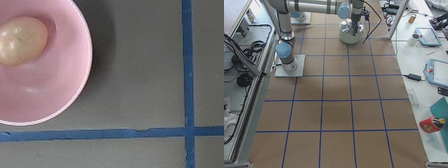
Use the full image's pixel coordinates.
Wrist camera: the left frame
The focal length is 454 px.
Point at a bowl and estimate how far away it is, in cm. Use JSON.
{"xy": [39, 97], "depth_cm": 45.5}
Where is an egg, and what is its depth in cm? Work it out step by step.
Location: (20, 38)
Endpoints: (9, 21), (29, 62)
Size in the image = √((29 − 9)² + (62 − 21)²) = 46 px
Real size ≈ 4.2 cm
Depth = focal length × real size ÷ size in the image = 454 × 4.2 ÷ 46 = 41.5 cm
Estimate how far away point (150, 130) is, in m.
0.469
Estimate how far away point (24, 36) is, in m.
0.438
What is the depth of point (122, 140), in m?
0.471
